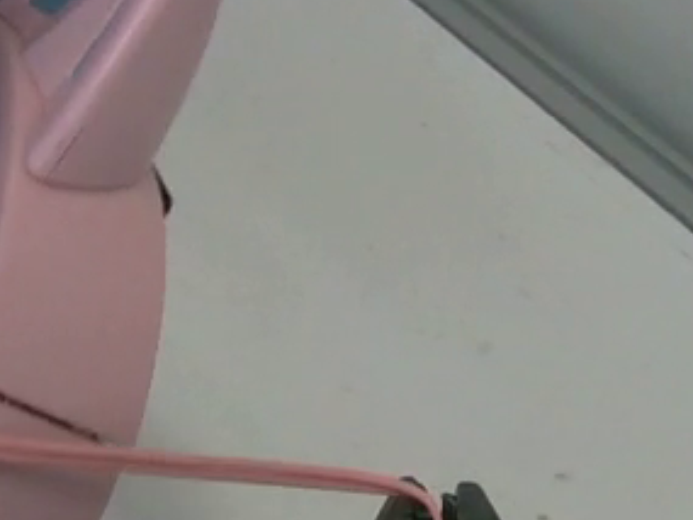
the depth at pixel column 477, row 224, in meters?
0.602
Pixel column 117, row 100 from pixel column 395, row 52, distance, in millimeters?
575
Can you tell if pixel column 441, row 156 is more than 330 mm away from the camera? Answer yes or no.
Yes
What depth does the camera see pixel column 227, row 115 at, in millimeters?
663
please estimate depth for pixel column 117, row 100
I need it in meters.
0.140
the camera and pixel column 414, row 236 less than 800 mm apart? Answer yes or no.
Yes
